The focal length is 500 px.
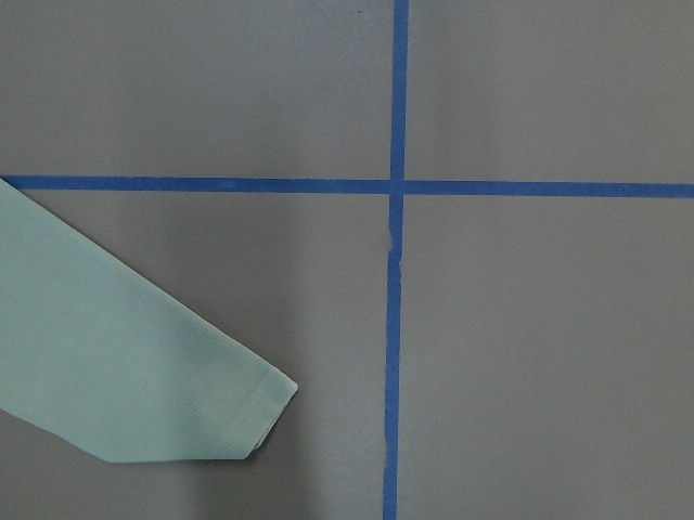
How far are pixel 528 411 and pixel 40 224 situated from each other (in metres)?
0.378

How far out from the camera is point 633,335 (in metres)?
0.361

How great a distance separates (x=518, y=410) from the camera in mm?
364

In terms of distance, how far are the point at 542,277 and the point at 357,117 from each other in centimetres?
17.6

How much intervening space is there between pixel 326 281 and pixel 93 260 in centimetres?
16.9

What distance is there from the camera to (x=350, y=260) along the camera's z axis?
1.186 ft

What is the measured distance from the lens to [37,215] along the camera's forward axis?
0.361 meters

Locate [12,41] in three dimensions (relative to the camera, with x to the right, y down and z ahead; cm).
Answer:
(-24.3, -15.7, 36.0)

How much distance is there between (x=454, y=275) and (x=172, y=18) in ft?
0.898

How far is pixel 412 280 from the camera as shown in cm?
36.2

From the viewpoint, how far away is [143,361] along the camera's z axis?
365 millimetres

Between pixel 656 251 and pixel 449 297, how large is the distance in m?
0.152

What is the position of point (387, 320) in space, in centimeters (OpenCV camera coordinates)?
(2.8, 4.5, 36.3)

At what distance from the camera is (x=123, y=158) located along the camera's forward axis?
1.186 feet

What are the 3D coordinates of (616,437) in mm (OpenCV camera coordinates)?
(195, 130, 364)

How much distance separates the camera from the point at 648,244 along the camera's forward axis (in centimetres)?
36.0

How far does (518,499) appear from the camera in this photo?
1.200 feet

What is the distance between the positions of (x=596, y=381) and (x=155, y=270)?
1.082 feet
